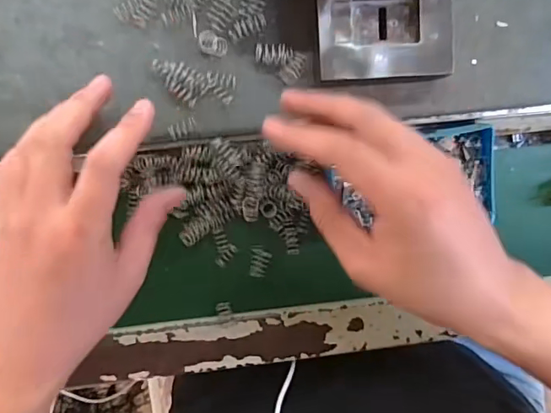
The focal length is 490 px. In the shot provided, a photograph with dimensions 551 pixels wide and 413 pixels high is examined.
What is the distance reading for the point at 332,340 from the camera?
367mm

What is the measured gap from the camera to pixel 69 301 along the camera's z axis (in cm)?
25.4

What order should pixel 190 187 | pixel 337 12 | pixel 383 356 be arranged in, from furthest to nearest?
pixel 383 356
pixel 190 187
pixel 337 12

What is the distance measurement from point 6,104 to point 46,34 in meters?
0.049

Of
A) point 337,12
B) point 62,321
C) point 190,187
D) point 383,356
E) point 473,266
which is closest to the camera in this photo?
point 473,266

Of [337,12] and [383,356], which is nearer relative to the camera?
[337,12]

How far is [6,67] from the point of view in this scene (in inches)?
11.71

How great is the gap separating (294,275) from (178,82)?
0.522 ft

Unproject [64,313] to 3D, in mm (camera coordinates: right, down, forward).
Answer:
(-109, 55, 255)

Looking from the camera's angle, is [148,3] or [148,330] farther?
[148,330]

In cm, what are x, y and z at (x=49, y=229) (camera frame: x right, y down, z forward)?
(-11.4, 1.2, 24.7)

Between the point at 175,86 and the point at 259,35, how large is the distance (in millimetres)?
61

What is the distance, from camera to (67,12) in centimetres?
29.7

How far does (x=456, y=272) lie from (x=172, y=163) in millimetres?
193

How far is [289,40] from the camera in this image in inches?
12.26

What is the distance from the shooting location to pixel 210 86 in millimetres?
304

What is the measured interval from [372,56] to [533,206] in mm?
184

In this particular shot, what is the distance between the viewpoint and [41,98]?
30.1 cm

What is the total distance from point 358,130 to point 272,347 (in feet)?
0.628

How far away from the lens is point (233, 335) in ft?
1.185

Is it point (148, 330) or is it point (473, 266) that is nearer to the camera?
point (473, 266)

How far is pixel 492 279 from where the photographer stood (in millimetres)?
237

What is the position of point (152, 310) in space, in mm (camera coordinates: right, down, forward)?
(-88, 74, 350)
